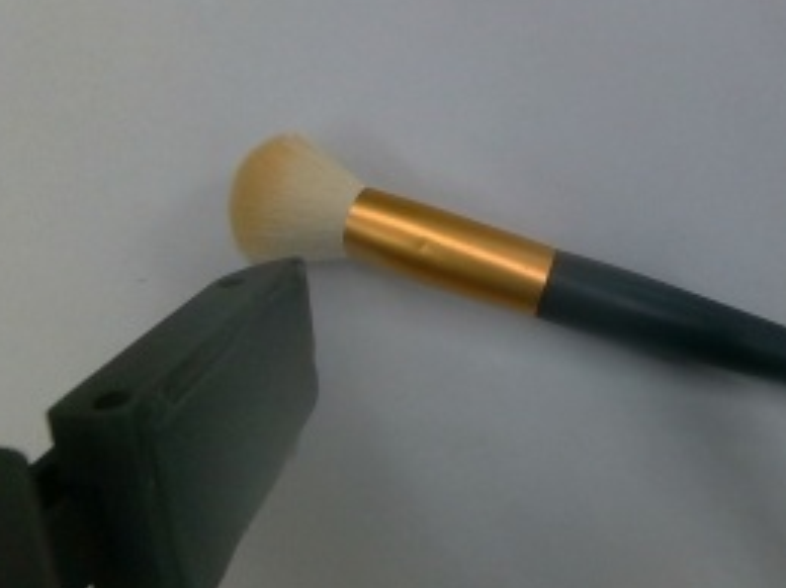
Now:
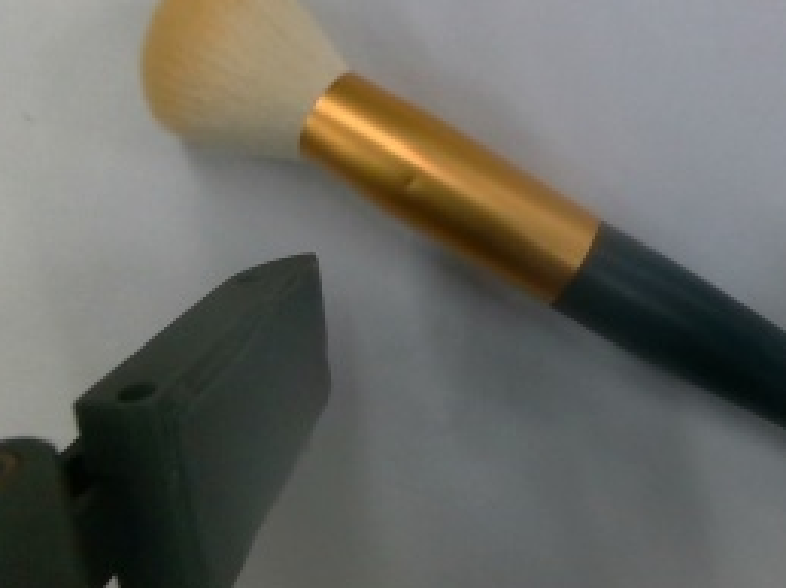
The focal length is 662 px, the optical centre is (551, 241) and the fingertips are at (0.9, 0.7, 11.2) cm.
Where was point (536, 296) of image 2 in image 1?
[522, 311]
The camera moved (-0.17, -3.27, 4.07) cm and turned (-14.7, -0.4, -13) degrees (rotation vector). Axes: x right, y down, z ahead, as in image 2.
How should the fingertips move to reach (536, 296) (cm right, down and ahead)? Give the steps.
In image 1: (522, 311)
Lens distortion: small
With the camera's turn undone = (522, 311) rotated by (14.7, 0.4, 13) degrees = (531, 134)
Shift in y = 134 - 296 = -162 px
Pixels from centre = 134 - 241 = -107 px
Depth = (focal length * move down - pixels from centre * move ahead) / shift = (662 * (-3.27) - (-107) * 4.07) / (-162) = (-2164.74 - (-435.49)) / (-162) = -1729.25 / (-162) = 10.7 cm
Right of the camera = (x - centre x) * depth / focal length = (536 - 551) * 10.7 / 662 = -0.2 cm
Down from the camera = (y - centre y) * depth / focal length = (296 - 241) * 10.7 / 662 = 0.9 cm
Offset = (right, down, depth) - fingertips = (-0.2, 0.9, 10.7) - (0.9, 0.7, 11.2) = (-1.1, 0.2, -0.5) cm
Is that point where the fingertips would close? yes
